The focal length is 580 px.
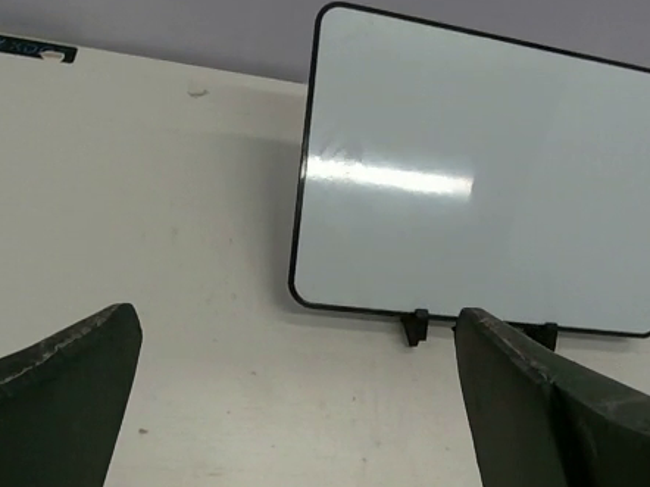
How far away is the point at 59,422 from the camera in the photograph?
0.344 ft

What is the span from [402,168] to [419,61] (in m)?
0.109

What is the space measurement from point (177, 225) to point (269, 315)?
136mm

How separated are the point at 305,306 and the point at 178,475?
0.651 feet

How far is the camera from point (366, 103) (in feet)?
1.832

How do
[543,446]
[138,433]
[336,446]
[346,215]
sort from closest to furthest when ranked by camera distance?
[543,446]
[138,433]
[336,446]
[346,215]

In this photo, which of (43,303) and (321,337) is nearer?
(43,303)

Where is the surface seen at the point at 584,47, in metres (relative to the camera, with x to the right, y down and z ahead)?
(0.352, -0.265, 0.787)

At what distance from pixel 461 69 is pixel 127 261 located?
0.379 meters

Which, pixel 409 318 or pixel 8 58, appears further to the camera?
pixel 8 58

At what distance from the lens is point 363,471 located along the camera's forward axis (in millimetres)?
486

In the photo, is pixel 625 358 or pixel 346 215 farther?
pixel 625 358

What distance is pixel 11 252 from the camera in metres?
0.523

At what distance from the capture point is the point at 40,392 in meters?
0.098

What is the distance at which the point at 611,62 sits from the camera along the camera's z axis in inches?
24.59

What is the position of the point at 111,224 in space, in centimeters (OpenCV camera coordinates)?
(-21.3, -1.9, 57.1)

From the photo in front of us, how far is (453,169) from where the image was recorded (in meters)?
0.578

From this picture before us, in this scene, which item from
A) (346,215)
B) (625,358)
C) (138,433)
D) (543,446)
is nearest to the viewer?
(543,446)

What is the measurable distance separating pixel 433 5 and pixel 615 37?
10.36 inches

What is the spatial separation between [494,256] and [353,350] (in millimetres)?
174

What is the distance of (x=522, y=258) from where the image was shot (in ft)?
1.962

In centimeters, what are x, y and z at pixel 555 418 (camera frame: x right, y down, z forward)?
(3.5, 2.7, 8.7)

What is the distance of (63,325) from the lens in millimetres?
495
